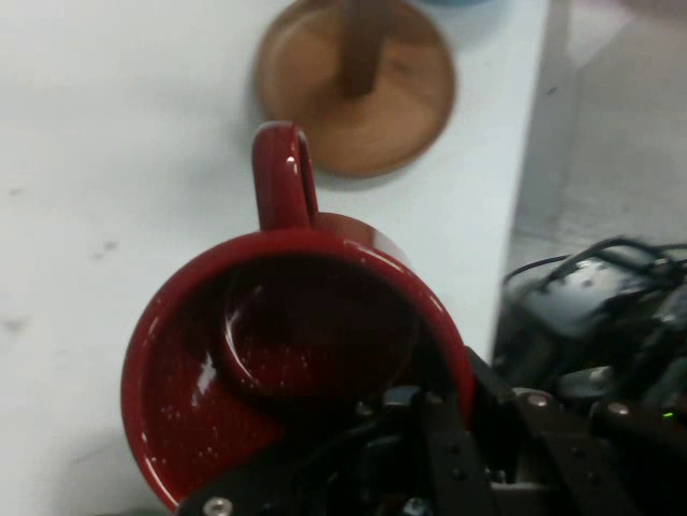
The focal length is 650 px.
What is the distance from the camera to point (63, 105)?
0.476 m

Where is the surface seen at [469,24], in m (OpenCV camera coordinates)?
(0.095, -0.176, 0.495)

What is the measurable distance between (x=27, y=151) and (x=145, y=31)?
0.123 meters

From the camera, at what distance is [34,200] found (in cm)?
45.9

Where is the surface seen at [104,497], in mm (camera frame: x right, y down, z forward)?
(-153, 153, 419)

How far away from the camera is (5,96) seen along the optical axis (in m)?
0.476

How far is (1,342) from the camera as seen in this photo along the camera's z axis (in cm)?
43.8

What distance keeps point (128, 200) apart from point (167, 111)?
0.238ft

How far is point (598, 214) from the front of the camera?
108.9 cm

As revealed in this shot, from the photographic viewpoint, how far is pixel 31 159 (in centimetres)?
46.6

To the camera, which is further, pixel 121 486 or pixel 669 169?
pixel 669 169

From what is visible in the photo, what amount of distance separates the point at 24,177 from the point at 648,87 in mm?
1028

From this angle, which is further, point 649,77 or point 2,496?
point 649,77

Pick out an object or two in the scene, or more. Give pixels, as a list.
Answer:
- mug (291, 367)

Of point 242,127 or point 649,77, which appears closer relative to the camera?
point 242,127

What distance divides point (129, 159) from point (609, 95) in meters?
0.922

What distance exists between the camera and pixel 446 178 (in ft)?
1.533

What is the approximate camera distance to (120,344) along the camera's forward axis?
0.440m
